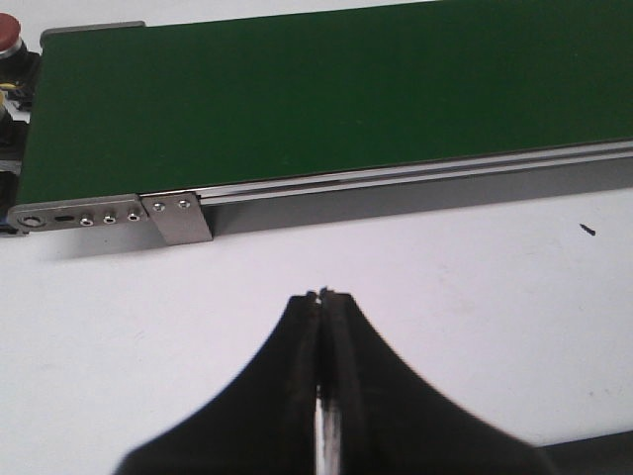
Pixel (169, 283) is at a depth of 0.35 meters.
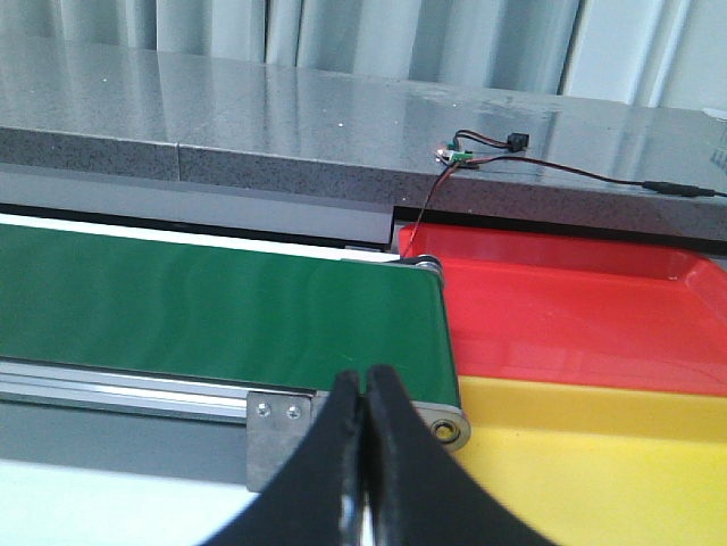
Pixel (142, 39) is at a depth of 1.10 meters.
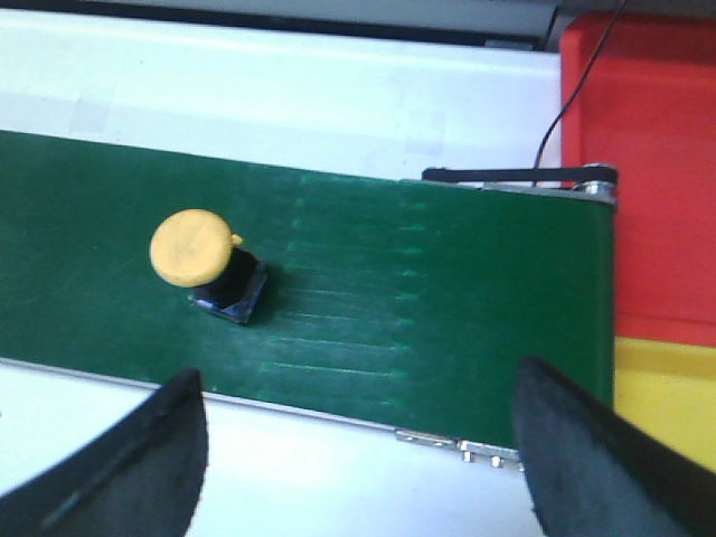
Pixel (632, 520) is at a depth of 0.07 meters.
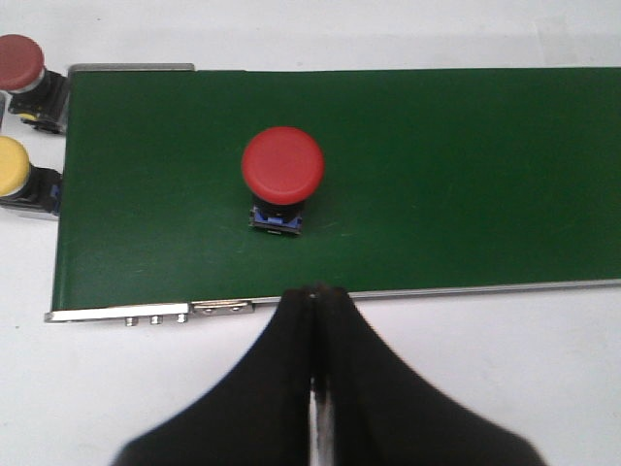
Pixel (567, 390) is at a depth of 0.35 meters.
